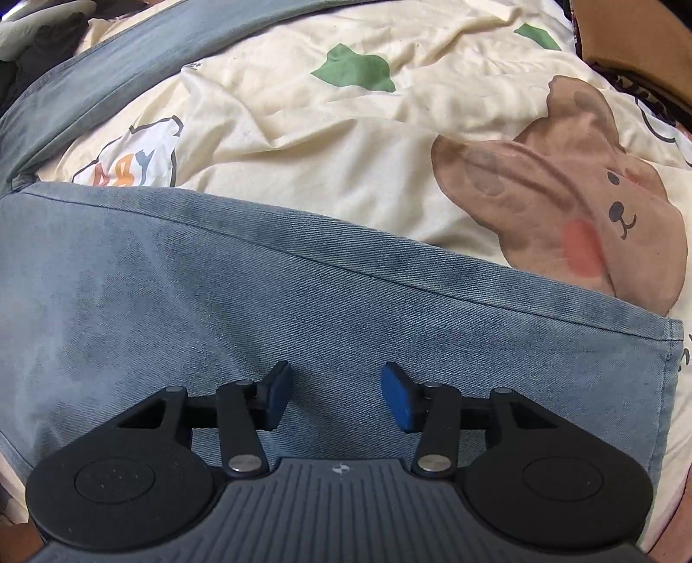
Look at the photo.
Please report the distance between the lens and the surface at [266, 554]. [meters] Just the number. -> 0.038
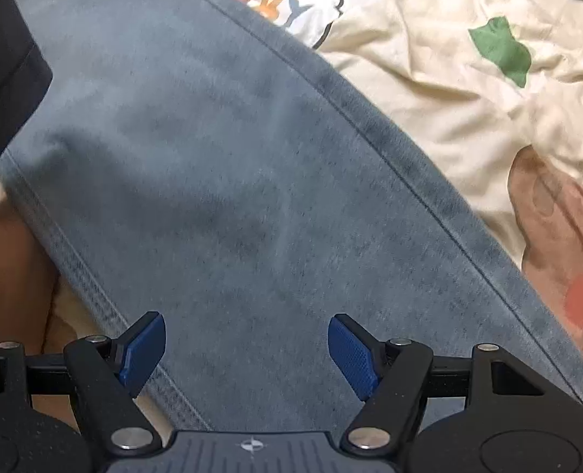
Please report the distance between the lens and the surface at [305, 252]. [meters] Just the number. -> 0.232
